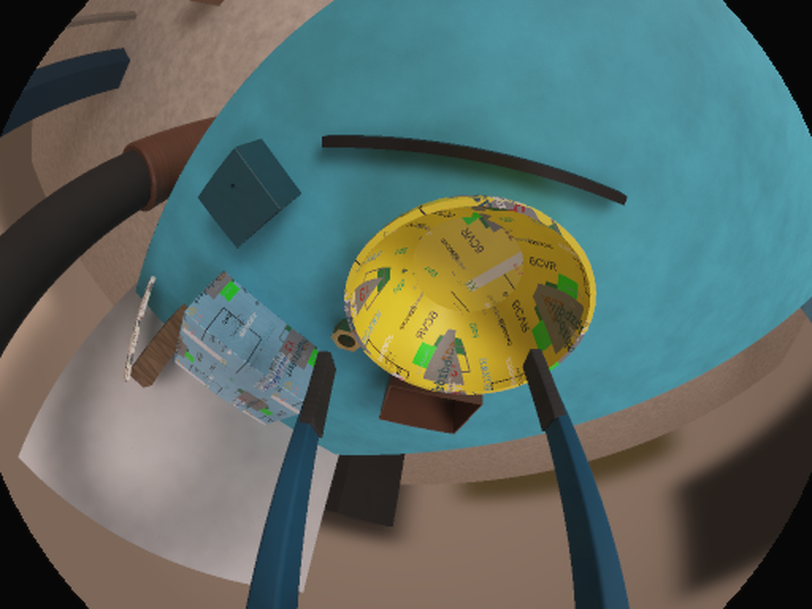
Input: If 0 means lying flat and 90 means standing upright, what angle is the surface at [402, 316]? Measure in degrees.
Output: 59°.
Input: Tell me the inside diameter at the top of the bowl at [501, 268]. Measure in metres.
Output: 0.165 meters.
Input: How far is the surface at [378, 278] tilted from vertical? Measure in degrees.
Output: 27°.
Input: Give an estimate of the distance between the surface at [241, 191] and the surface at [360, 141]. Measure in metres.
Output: 0.098 meters.
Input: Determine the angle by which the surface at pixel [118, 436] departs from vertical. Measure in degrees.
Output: 0°.
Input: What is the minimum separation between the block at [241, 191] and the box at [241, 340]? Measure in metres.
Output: 0.088 meters.
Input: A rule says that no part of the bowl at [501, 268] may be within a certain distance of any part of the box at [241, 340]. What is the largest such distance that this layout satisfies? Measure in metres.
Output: 0.129 meters.
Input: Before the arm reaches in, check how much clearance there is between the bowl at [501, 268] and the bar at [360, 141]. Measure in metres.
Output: 0.028 meters.
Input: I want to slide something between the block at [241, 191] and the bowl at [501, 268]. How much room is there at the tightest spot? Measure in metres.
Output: 0.076 meters.
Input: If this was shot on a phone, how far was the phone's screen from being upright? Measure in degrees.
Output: 49°.
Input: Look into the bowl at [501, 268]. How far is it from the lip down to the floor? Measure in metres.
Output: 0.070 meters.
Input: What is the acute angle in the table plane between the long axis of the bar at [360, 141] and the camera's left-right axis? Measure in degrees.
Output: 5°.
